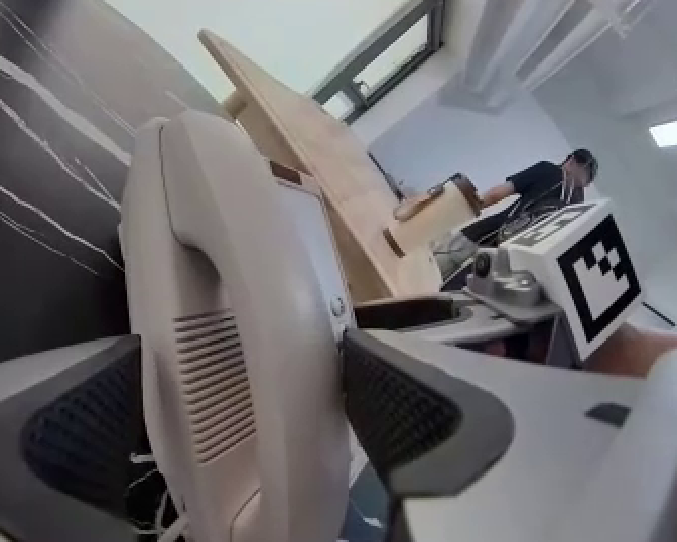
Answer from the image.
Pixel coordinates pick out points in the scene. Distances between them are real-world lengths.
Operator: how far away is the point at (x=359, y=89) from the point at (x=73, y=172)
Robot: ~249.5 cm
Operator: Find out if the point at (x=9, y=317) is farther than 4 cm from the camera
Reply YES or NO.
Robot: YES
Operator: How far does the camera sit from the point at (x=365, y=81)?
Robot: ~209.8 cm
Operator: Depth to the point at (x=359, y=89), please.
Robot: ~217.8 cm
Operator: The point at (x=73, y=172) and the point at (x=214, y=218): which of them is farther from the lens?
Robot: the point at (x=73, y=172)
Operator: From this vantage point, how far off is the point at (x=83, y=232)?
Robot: ~11.7 cm
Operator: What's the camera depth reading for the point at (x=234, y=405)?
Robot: ~10.2 cm
